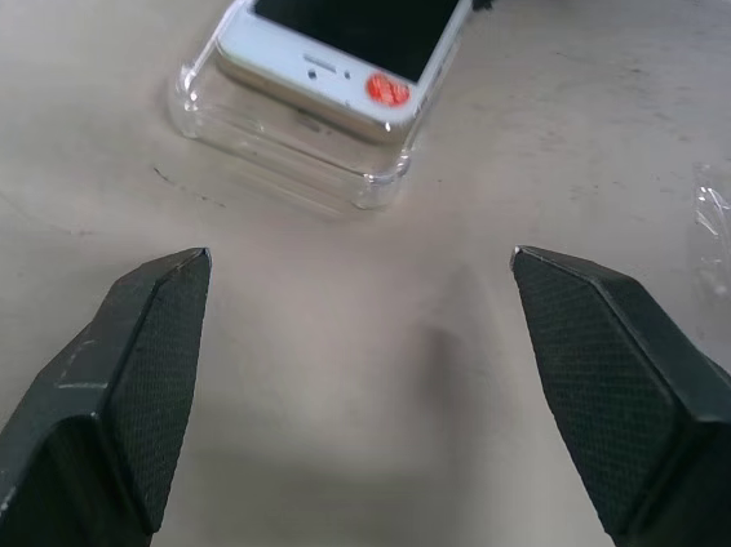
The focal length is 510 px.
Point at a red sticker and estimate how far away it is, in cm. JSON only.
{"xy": [386, 92], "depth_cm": 12.4}
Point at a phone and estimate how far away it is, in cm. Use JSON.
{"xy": [346, 30], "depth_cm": 13.3}
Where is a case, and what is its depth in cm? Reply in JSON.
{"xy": [326, 163], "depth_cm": 12.2}
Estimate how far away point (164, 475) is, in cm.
7.1
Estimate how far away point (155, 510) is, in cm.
6.8
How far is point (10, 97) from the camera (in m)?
0.12
